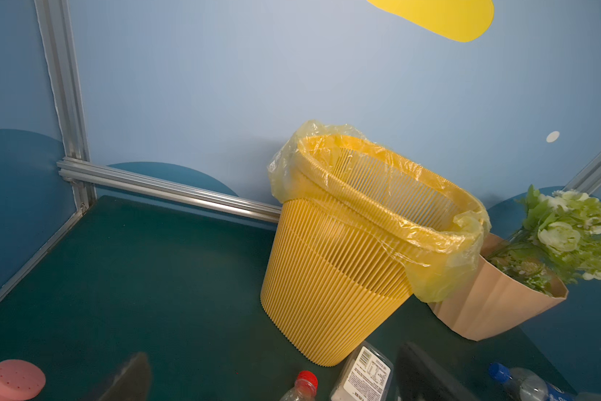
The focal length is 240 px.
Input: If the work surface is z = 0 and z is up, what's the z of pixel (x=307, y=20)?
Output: roughly 42.4 cm
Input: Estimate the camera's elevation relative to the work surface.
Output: roughly 39.9 cm
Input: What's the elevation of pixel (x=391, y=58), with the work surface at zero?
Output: roughly 41.9 cm
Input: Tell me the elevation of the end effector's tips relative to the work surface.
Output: roughly 30.6 cm
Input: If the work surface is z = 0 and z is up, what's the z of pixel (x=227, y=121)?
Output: roughly 23.1 cm
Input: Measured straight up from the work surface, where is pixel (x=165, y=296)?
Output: roughly 0.0 cm
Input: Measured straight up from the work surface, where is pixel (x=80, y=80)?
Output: roughly 23.0 cm
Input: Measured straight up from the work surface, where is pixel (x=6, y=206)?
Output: roughly 7.2 cm
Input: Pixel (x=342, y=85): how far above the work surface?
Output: roughly 35.4 cm
